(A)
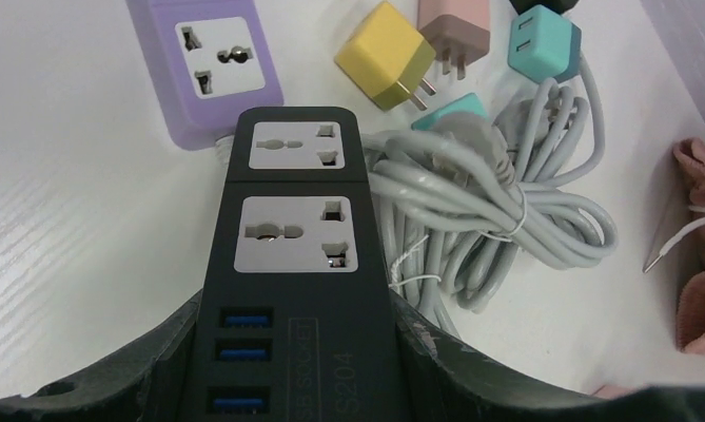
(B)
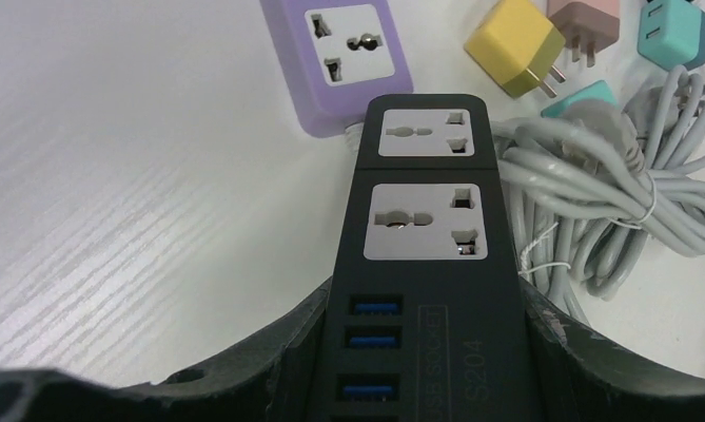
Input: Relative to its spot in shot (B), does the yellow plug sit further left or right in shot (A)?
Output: Left.
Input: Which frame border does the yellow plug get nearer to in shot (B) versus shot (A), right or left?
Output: Right.
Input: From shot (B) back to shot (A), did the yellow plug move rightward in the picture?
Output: No.
